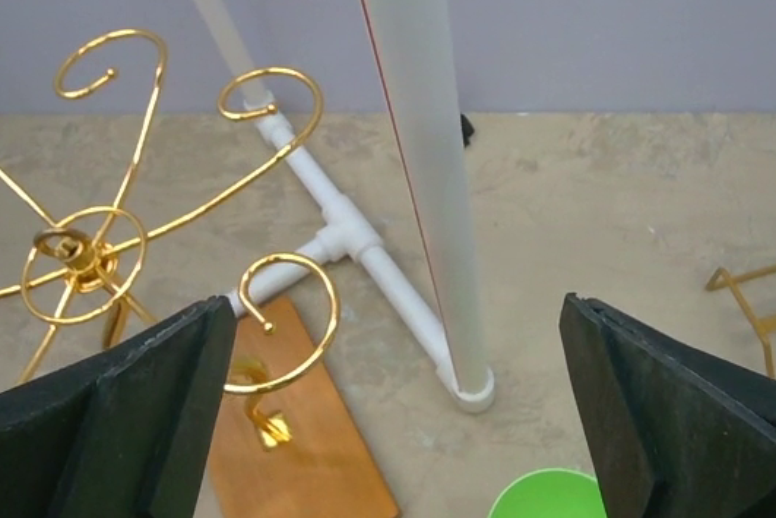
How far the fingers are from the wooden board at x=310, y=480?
Distance is 16.1 in.
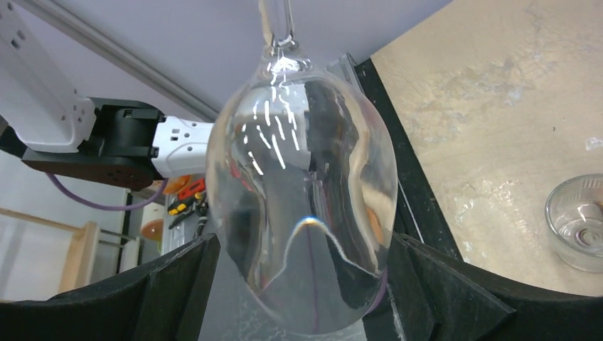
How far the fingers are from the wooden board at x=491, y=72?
Distance is 17.2 in.
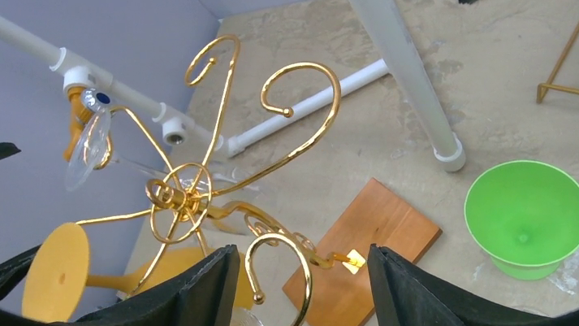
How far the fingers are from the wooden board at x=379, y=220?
Distance is 13.6 in.
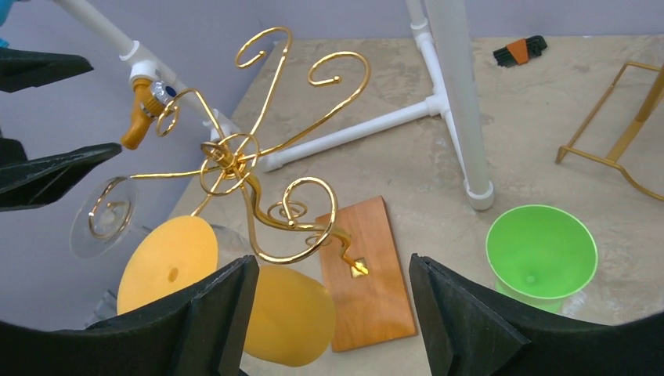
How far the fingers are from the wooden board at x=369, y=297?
Distance is 13.9 in.
